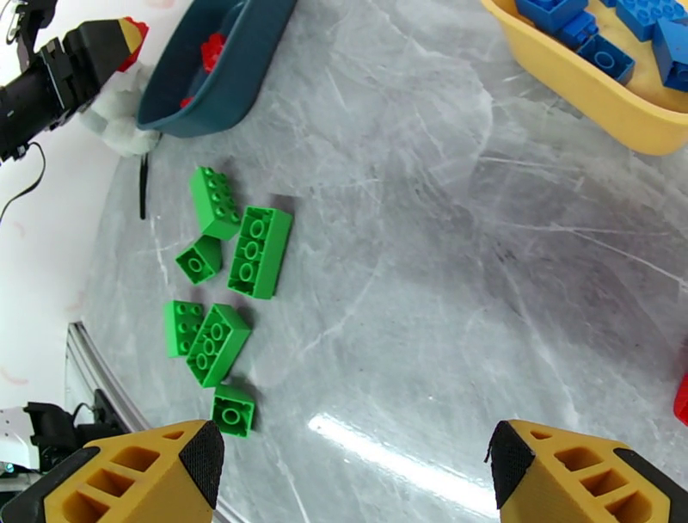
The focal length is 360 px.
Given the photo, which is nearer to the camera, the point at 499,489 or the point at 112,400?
the point at 499,489

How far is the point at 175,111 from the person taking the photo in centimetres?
37.5

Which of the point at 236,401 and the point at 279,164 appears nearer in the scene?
the point at 236,401

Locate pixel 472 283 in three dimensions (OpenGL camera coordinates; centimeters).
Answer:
(6.7, -1.1, -19.7)

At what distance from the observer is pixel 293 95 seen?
0.29 m

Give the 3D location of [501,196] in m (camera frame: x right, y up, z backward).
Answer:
(0.086, 0.039, -0.195)

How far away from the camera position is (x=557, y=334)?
0.551 feet

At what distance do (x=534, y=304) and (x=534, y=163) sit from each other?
0.08 meters

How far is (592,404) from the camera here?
0.15 m

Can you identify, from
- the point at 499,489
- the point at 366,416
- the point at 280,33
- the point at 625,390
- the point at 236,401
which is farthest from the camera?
the point at 280,33

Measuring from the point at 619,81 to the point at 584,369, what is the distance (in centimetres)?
16.4

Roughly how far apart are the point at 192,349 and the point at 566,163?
0.30 m

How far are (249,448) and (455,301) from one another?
0.20 metres

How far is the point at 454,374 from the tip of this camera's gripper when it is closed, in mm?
118

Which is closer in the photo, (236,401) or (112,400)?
(236,401)

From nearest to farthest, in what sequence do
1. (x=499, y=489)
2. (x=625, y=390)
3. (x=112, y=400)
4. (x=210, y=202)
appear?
(x=499, y=489)
(x=625, y=390)
(x=210, y=202)
(x=112, y=400)

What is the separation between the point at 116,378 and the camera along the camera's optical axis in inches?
15.37

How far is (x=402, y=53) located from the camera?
0.24 m

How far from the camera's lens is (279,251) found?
0.26 meters

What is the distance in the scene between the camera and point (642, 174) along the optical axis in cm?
15.0

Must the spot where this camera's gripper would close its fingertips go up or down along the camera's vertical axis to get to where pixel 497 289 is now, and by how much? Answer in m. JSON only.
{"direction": "up", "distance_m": 0.035}

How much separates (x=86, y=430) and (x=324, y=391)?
35.0 centimetres

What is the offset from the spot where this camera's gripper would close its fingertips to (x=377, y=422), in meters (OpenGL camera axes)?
(0.013, -0.049, -0.120)

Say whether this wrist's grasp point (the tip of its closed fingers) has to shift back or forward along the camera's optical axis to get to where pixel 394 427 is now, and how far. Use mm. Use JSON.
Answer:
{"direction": "forward", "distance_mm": 115}

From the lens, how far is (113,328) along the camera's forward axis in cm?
40.7

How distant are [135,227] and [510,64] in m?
0.45

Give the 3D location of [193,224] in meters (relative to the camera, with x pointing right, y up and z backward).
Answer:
(-0.157, 0.038, -0.333)
